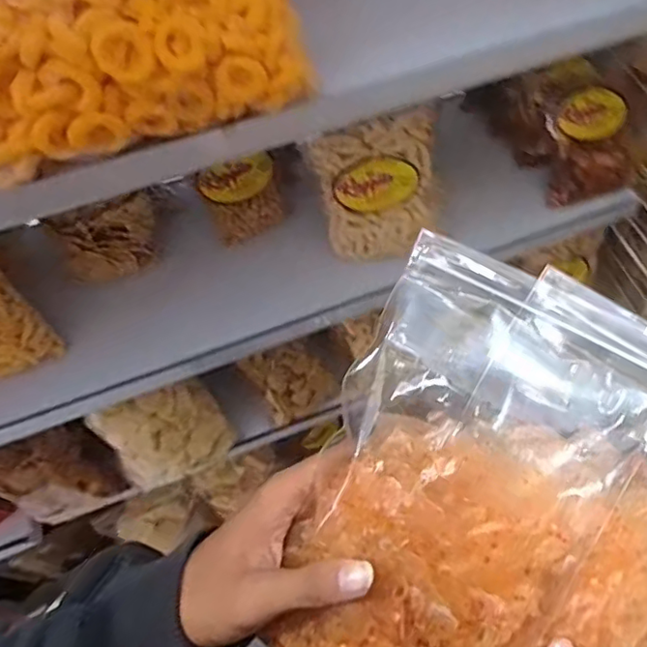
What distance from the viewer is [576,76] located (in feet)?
2.190

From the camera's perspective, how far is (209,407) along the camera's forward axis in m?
0.896

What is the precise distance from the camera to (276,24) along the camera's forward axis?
37.8 cm

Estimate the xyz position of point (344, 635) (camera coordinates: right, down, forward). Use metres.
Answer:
(0.015, 0.149, 0.300)

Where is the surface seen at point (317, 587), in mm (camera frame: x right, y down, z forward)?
(2, 122, 292)

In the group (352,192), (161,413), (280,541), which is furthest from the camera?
(161,413)

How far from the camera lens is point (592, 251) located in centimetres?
82.4

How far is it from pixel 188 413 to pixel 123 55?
56.4cm

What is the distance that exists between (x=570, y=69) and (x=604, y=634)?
2.121 ft

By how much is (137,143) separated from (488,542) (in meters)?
0.340

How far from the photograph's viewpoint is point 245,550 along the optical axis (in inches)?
12.41

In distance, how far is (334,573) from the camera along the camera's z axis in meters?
0.291

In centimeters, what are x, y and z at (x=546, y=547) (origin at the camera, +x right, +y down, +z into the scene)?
(10.2, 10.0, 25.6)

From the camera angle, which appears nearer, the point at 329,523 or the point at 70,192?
the point at 329,523

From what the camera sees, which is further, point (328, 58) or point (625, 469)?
point (328, 58)

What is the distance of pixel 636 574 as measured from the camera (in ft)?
0.820

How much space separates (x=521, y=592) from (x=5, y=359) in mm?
621

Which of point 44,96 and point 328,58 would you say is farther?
point 328,58

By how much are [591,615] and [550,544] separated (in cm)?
3.9

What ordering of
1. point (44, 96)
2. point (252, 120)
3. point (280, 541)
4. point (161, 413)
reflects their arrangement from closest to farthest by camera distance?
point (280, 541) → point (44, 96) → point (252, 120) → point (161, 413)

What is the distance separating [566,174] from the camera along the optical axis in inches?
26.75

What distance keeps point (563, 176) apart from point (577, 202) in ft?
0.129

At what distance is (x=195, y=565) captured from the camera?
12.91 inches
